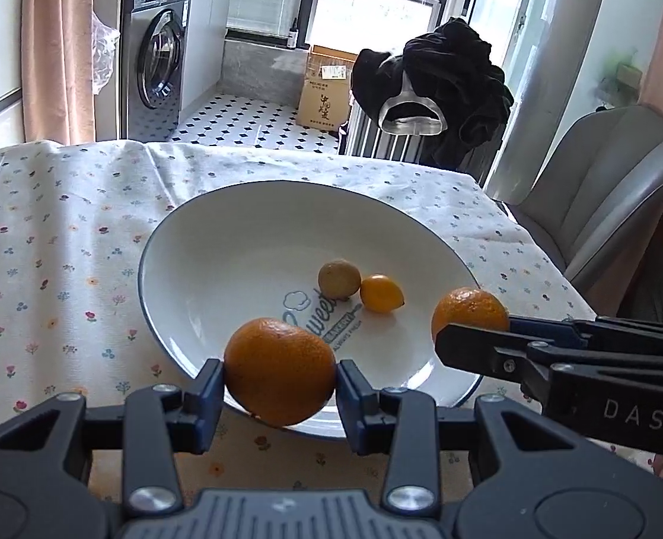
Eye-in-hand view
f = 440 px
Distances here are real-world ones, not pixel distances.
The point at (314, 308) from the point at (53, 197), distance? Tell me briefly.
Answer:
222 millimetres
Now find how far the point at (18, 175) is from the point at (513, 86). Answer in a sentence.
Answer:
It's about 1403 millimetres.
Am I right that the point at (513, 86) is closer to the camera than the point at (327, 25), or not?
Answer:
Yep
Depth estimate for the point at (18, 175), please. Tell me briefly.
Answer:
Approximately 323 millimetres.
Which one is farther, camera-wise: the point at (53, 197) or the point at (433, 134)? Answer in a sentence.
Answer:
The point at (433, 134) is deeper.
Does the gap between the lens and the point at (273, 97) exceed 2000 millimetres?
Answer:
Yep
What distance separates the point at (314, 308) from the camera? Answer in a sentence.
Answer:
It's roughly 278 millimetres from the lens.
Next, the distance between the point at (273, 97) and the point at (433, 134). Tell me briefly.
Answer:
1838 millimetres or so.
